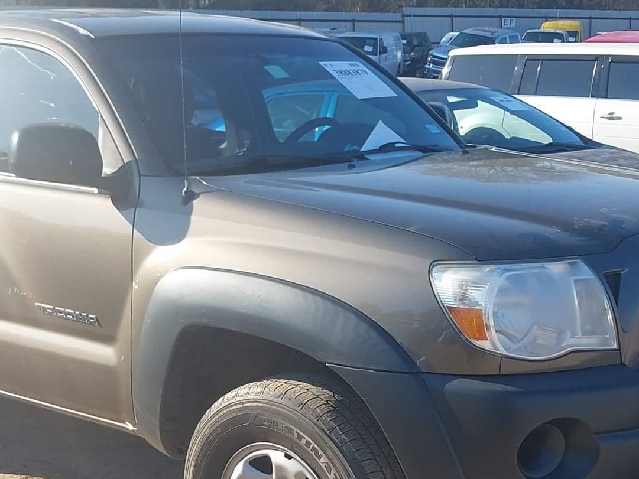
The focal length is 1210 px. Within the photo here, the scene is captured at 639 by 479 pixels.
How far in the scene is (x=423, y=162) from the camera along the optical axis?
4.54 metres

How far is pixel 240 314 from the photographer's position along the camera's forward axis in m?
3.69

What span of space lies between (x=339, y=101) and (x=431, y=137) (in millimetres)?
416

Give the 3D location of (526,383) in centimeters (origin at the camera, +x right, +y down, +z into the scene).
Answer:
(57, 40, 335)

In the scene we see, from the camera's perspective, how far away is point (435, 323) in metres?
3.39

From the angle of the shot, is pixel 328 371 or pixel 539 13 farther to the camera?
pixel 539 13

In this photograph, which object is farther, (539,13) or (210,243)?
(539,13)

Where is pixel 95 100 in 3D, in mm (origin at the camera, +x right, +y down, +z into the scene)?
(-793, -490, 4326)

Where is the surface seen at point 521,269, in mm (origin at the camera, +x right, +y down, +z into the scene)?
(564, 86, 3437)

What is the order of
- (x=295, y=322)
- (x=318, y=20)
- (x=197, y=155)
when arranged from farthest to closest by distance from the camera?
(x=318, y=20) → (x=197, y=155) → (x=295, y=322)

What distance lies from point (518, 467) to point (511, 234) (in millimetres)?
673

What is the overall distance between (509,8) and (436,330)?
62.7 meters

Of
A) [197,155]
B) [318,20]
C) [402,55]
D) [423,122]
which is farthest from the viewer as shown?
[318,20]

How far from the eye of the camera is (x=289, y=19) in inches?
1735

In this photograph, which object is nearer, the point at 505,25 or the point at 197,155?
the point at 197,155

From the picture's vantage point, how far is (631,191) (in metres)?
4.16

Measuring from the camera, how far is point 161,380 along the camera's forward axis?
12.9 ft

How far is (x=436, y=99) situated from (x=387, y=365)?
6249 mm

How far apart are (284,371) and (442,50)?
3604 centimetres

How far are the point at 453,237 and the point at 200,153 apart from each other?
3.89ft

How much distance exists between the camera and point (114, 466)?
17.7ft

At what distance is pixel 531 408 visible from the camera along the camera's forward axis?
3.31 metres

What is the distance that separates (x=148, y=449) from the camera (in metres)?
5.66
